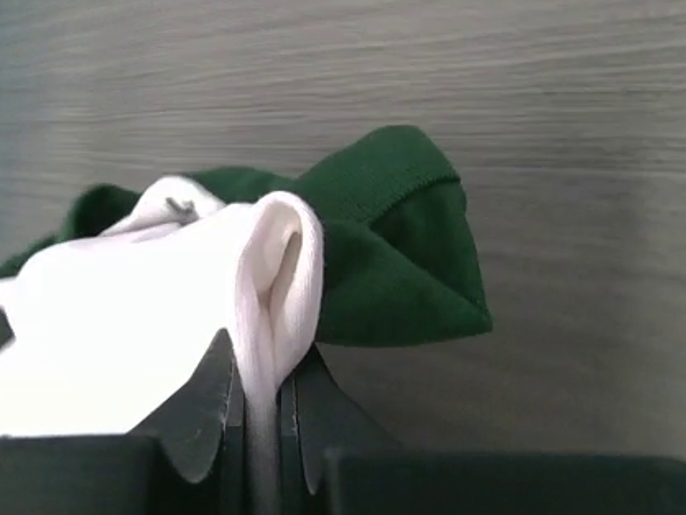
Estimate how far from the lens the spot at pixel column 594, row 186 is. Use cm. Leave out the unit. 23.0
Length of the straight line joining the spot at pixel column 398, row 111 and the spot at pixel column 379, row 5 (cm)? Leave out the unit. 4.8
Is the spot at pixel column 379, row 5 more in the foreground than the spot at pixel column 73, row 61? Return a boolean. True
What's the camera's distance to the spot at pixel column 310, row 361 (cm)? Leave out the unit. 11.6
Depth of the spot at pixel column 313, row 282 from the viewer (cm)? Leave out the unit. 10.9
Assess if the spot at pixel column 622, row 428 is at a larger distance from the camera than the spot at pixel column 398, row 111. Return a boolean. False
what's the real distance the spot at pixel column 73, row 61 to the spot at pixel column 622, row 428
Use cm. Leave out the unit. 37.4
